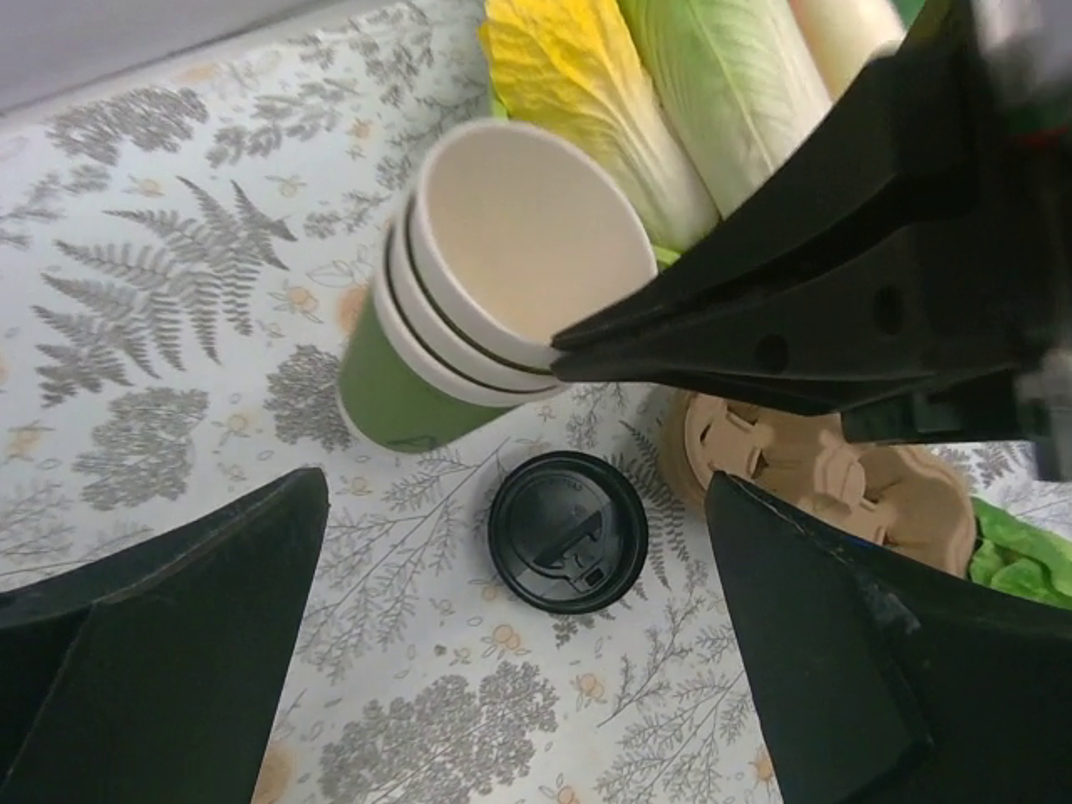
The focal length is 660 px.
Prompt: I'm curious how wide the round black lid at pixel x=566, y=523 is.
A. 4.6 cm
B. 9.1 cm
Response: B.

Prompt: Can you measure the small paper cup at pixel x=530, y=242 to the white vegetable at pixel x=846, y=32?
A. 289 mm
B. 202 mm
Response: A.

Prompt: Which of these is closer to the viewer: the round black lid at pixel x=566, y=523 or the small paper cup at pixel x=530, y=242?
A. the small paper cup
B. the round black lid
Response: A.

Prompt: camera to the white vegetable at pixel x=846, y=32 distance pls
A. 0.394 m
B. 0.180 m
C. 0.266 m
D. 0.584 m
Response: A.

